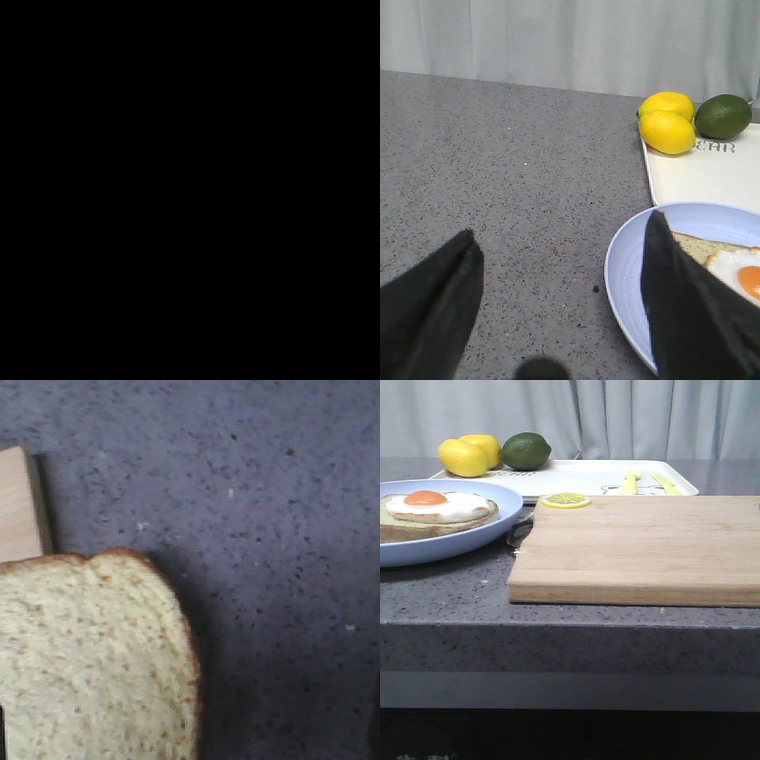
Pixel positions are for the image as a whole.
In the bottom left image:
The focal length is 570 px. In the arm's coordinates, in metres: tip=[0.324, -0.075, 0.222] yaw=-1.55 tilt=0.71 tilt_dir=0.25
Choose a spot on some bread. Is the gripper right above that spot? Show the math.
Bread: pixel (25, 676)
Going straight down, the gripper lands at: (243, 748)
Error right in the picture ≈ -0.077 m
Error up in the picture ≈ 0.027 m
Picture right, in the arm's axes = (cos(yaw), sin(yaw)) = (cos(-1.55), sin(-1.55)) = (0.021, -1.000)
Picture up, in the arm's axes = (-sin(yaw), cos(yaw)) = (1.000, 0.021)
Move = error right × picture right + error up × picture up = -0.077 × (0.021, -1.000) + 0.027 × (1.000, 0.021) = (0.025, 0.078) m
New position = tip + move = (0.324, -0.075) + (0.025, 0.078) = (0.349, 0.003) m
Length of the move = √(0.025² + 0.078²) = 0.082 m
Lined up (within 0.02 m)? 0.082 ≥ 0.02, so no
